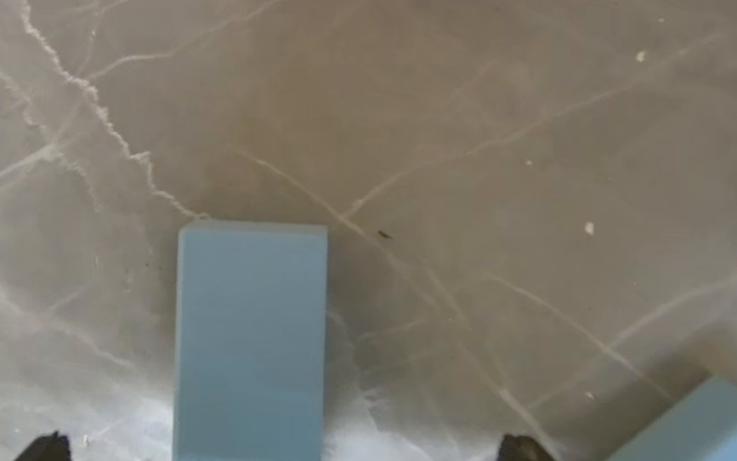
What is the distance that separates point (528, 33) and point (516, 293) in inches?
2.01

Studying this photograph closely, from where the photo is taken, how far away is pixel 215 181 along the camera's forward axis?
12.2 centimetres

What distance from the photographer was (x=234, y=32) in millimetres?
118

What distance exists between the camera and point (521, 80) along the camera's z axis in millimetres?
126

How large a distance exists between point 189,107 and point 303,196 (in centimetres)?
3.1

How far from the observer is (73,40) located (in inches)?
4.50

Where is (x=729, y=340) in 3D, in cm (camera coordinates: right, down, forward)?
(7.2, 1.9, 13.8)

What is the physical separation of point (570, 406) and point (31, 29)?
139 millimetres

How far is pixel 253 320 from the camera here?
0.353 ft

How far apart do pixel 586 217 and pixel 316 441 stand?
70 millimetres

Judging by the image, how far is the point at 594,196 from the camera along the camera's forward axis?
0.131 meters

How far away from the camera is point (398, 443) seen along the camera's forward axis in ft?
0.438

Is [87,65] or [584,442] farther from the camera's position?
[584,442]

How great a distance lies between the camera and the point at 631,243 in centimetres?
13.3

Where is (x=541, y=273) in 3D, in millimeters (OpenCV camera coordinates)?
(35, 7, 132)

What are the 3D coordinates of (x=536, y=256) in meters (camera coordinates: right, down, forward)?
(0.034, 0.004, 0.131)

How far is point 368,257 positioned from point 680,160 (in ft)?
0.220

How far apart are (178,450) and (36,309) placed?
4.5cm

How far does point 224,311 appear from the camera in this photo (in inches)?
4.21
